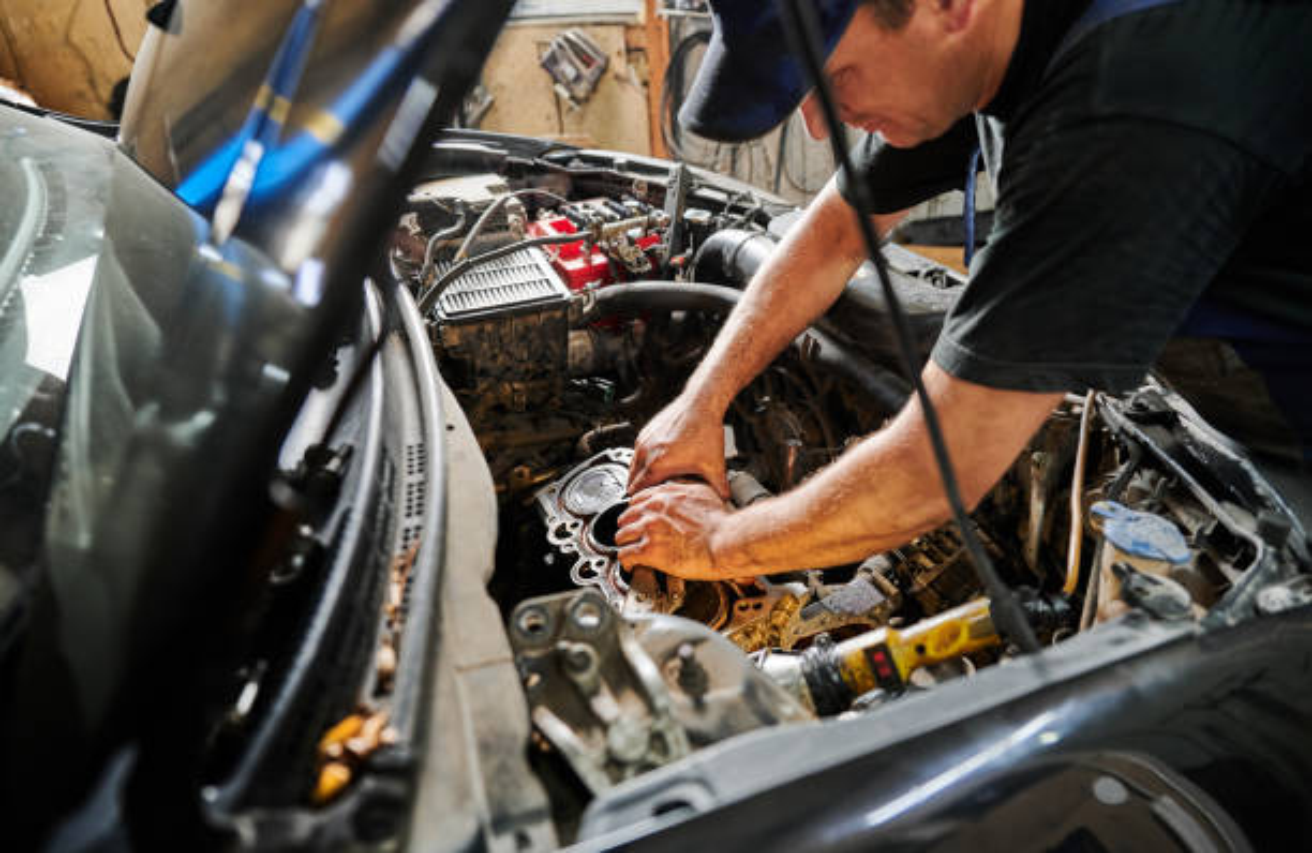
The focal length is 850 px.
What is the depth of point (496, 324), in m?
1.16
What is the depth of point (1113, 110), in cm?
63.9
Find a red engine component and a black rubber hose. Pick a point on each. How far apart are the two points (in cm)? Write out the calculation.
Red engine component: at (582, 258), depth ~ 136.0 cm
Black rubber hose: at (723, 303), depth ~ 123.8 cm
Gap across the image ~ 23.4 cm
Depth gap = 136.0 - 123.8 = 12.2 cm
Straight-line distance = sqrt(gap across the image**2 + depth gap**2) = sqrt(23.4**2 + 12.2**2) = 26.4 cm
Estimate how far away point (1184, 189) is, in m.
0.63
